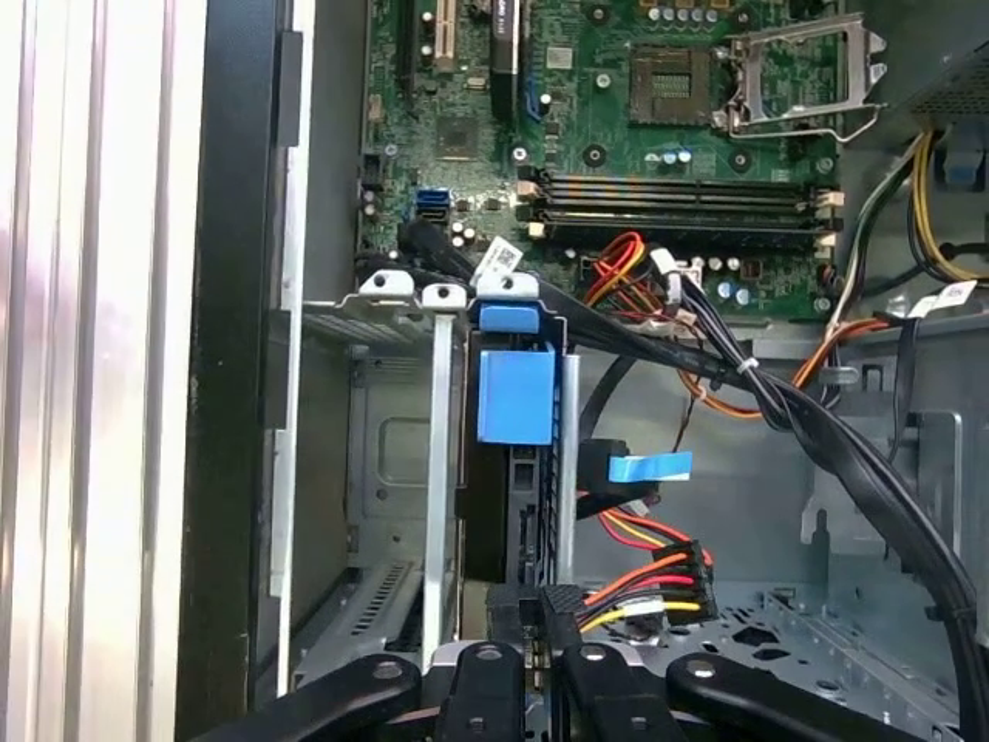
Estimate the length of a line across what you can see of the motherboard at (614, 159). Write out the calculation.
True size ≈ 24.1 cm
Edge pixels: (363, 159), (836, 159)
Size in the image = 836 − 363 = 473 px
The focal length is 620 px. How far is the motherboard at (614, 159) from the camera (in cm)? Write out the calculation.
Depth = focal length × true size ÷ size in the image = 620 × 24.1 ÷ 473 = 31.6 cm
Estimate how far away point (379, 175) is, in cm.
30.9
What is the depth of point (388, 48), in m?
0.319
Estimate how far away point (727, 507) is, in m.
0.327
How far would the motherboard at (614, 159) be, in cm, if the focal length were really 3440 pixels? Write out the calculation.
Depth = focal length × true size ÷ size in the image = 3440 × 24.1 ÷ 473 = 175.3 cm
